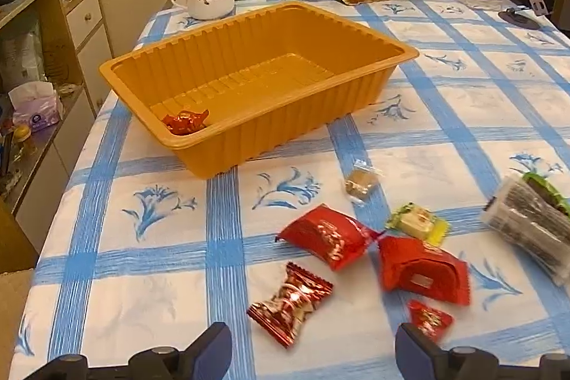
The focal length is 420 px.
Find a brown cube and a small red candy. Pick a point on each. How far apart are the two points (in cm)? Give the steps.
Brown cube: at (362, 181), depth ≈ 34.3 cm
Small red candy: at (430, 318), depth ≈ 25.1 cm
Offset across the image ≈ 10.0 cm
Depth offset = 34.3 − 25.1 = 9.2 cm
Total distance = √(offset across the image² + depth offset²) = √(10.0² + 9.2²) = 13.6 cm
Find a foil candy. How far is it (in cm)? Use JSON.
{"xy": [289, 304], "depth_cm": 25.9}
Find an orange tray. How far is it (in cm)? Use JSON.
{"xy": [399, 51], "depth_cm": 40.9}
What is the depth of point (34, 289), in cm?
28.1
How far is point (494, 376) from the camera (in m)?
0.082
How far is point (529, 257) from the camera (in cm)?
30.6
